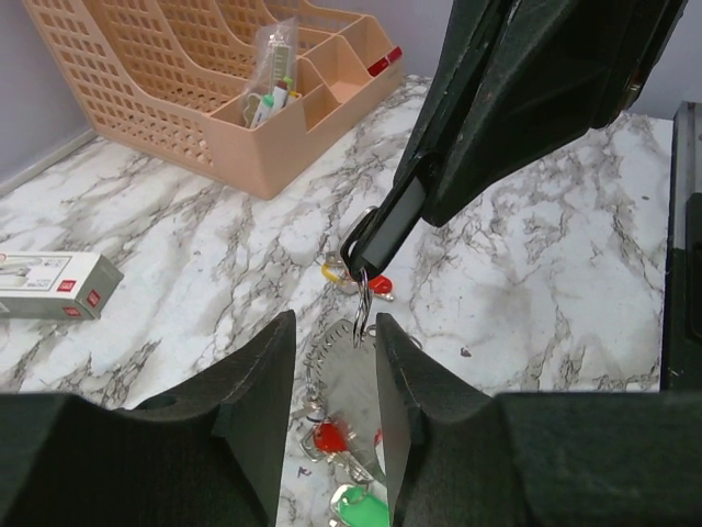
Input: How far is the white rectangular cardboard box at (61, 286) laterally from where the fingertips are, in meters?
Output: 0.24 meters left
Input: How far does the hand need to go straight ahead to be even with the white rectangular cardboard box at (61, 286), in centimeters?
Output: 14 centimeters
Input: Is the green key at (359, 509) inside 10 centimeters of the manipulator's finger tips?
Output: no
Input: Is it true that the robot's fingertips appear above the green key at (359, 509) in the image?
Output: yes
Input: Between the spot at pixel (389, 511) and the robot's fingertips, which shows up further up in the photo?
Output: the robot's fingertips
